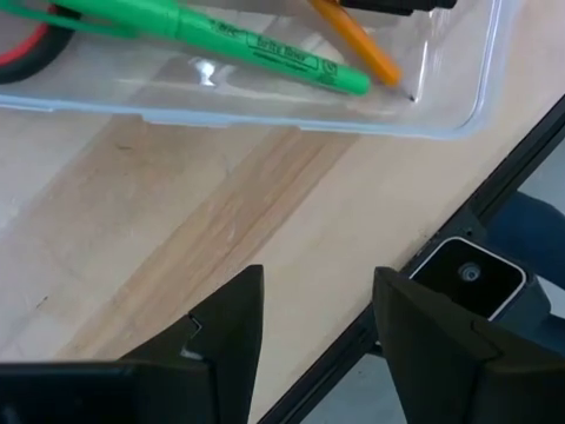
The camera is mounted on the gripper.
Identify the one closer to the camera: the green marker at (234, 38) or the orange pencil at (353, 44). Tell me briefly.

Should be the green marker.

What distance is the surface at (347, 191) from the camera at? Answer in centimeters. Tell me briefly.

The camera is 17.7 cm from the surface at (347, 191).

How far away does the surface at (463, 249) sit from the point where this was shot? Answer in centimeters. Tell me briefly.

Close to 17.2 cm.

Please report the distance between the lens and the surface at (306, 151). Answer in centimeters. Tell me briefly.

It's 16.4 cm away.

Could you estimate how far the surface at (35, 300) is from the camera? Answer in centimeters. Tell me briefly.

That's 14.6 cm.

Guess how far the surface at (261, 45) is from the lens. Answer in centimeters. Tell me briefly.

It's roughly 13.1 cm from the lens.

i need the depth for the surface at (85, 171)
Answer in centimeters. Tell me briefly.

It's about 13.9 cm away.

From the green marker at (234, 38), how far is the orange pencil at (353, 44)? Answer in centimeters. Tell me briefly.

5.1 cm or so.

